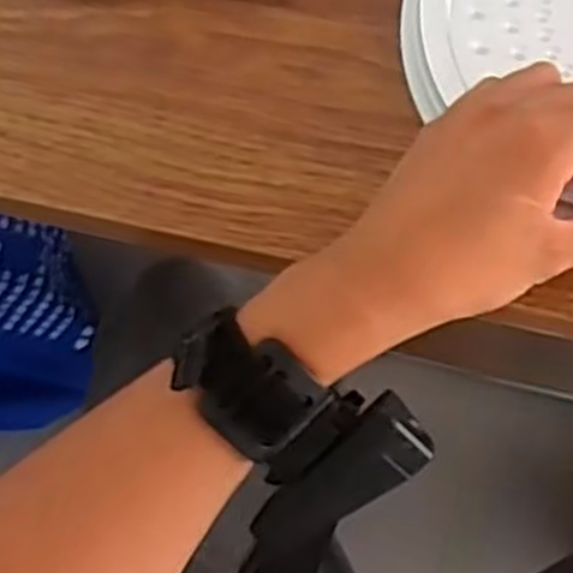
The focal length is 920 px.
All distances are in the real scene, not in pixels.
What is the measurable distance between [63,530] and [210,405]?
64mm

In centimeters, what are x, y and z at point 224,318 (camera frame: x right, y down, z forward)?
(-2.1, 1.1, 33.0)

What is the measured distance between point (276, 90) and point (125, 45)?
0.073 m

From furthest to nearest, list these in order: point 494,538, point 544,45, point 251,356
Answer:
point 494,538
point 544,45
point 251,356

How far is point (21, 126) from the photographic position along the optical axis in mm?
422

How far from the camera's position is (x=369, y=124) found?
1.333 feet

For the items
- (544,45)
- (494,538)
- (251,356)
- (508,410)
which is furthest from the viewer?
(508,410)

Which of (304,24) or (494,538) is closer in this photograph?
(304,24)

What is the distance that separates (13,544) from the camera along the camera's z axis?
1.068 feet

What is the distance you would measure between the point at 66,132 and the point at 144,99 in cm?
3.7

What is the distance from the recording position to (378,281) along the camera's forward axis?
12.66 inches

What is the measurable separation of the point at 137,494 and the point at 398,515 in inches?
28.74

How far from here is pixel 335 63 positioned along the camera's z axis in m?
0.414

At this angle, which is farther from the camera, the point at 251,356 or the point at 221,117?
the point at 221,117

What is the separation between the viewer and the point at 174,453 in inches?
12.54

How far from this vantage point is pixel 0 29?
432 millimetres

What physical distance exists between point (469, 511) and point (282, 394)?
0.747 metres

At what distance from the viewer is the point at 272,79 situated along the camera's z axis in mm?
413

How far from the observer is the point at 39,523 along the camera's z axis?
327mm

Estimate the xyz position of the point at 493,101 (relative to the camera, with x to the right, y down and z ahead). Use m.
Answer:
(0.078, -0.070, 0.338)

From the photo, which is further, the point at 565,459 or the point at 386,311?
the point at 565,459

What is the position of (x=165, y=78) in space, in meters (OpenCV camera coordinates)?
(-0.053, -0.094, 0.421)

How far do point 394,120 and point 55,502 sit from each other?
207 mm
